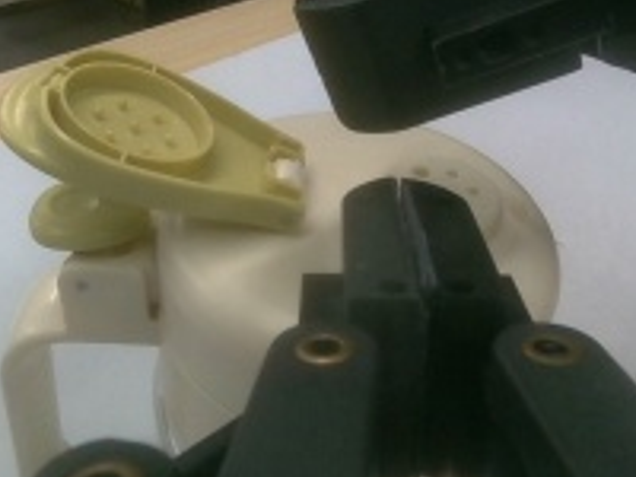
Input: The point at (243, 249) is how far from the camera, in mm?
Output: 103 millimeters.
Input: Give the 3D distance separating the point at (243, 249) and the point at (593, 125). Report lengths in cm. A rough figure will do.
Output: 36 centimeters.
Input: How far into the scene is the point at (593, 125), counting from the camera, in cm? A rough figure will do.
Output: 41 centimeters.
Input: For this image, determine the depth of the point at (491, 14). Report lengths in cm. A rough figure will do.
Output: 10 centimeters.
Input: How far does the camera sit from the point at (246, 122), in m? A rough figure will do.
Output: 0.12 meters.
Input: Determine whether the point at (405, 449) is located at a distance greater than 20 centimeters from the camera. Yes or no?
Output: No.
